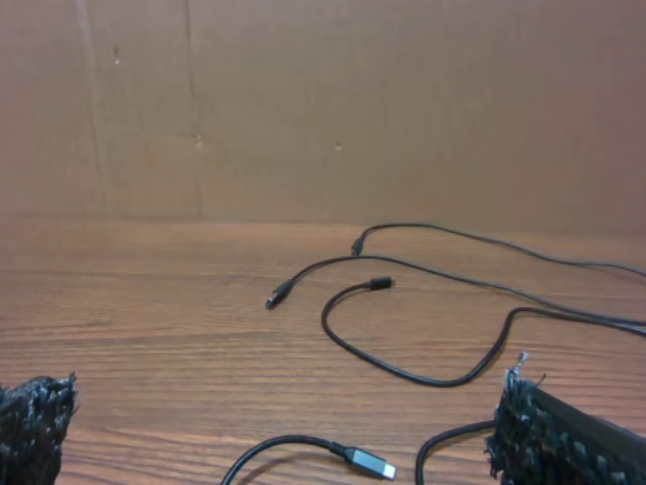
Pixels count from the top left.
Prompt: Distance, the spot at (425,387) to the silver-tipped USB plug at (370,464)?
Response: Roughly 3.7 in in a straight line.

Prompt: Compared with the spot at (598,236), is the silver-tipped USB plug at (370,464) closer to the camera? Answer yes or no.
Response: yes

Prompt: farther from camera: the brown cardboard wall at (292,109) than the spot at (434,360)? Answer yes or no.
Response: yes

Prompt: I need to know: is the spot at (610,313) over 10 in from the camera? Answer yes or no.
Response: yes

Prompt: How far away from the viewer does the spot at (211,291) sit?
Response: I'd estimate 18.4 in.

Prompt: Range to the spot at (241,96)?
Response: Somewhere near 22.3 in.

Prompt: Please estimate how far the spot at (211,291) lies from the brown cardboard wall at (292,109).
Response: About 10.4 in.

